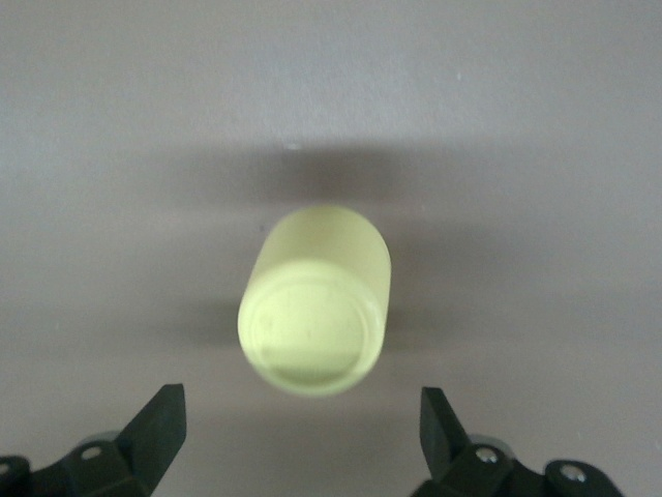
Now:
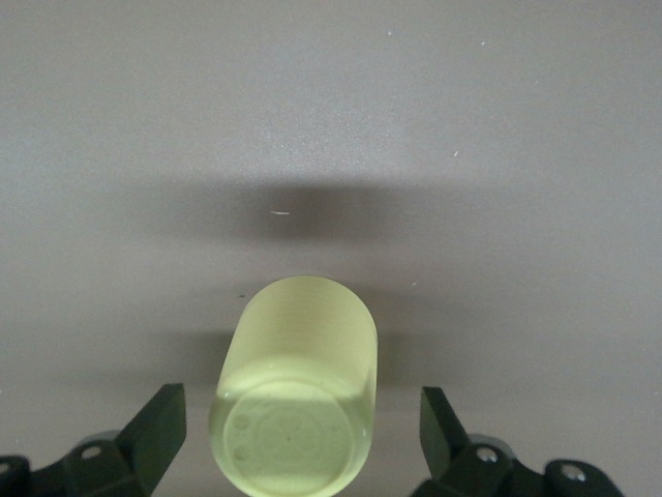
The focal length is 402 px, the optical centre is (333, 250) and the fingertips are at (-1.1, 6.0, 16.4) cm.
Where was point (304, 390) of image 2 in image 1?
[321, 290]
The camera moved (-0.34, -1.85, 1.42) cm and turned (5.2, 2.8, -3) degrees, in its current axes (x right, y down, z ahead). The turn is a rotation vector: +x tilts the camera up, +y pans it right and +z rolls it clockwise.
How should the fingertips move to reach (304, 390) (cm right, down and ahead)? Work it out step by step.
Match in image 1: (321, 290)
Lens distortion: small
With the camera's turn undone = (321, 290) rotated by (-5.2, -2.8, 3) degrees = (298, 326)
Shift in y = 326 − 390 = -64 px
Pixels from centre = 326 − 250 = 76 px
Depth = (focal length × move down − pixels from centre × move ahead) / shift = (402 × (-1.85) − 76 × 1.42) / (-64) = (-743.7 − 107.92) / (-64) = -851.62 / (-64) = 13.3 cm
Right of the camera = (x − centre x) × depth / focal length = (304 − 333) × 13.3 / 402 = -1.0 cm
Down from the camera = (y − centre y) × depth / focal length = (390 − 250) × 13.3 / 402 = 4.6 cm
Offset = (right, down, depth) − fingertips = (-1.0, 4.6, 13.3) − (-1.1, 6.0, 16.4) = (0.1, -1.4, -3.1) cm
Is that point where the fingertips would close? maybe
